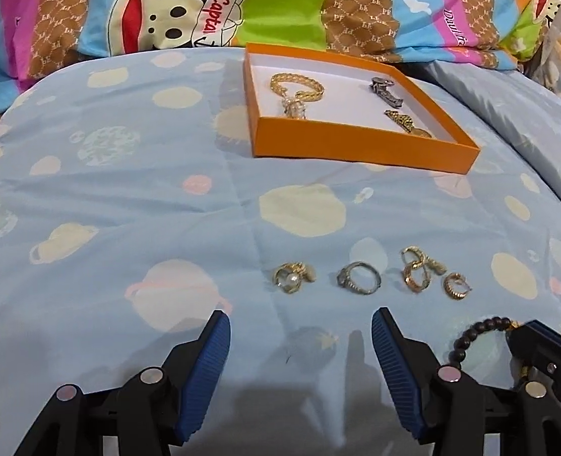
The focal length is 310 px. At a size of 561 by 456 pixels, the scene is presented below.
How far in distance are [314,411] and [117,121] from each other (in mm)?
257

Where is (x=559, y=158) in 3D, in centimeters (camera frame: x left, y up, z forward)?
(-40.3, 10.5, 30.5)

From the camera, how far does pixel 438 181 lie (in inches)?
9.44

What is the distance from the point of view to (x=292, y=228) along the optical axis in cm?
17.9

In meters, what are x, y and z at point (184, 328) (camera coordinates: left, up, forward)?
(0.044, -0.045, 0.130)

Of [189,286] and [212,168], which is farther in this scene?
[212,168]

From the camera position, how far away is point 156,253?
15.4 centimetres

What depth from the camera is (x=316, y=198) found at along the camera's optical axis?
199 mm

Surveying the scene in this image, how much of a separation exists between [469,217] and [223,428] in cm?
22.6

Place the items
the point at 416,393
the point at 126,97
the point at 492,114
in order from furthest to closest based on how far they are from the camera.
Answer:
the point at 492,114 > the point at 126,97 > the point at 416,393

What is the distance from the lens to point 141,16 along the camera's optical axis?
0.341 metres

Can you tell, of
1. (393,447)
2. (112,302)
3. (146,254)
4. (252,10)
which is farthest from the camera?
(252,10)

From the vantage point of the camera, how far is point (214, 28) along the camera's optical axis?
16.15 inches

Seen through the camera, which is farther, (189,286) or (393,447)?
(189,286)

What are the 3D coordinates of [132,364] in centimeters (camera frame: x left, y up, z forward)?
(6.5, -5.9, 11.4)

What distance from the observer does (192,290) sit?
14.4 centimetres

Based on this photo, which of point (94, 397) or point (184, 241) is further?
point (184, 241)

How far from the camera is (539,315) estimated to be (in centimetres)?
15.8

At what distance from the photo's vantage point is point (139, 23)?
13.67 inches

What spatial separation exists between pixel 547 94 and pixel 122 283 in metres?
1.118

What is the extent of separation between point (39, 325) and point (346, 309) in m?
0.157

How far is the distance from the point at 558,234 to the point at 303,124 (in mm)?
288

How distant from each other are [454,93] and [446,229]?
1.249 ft
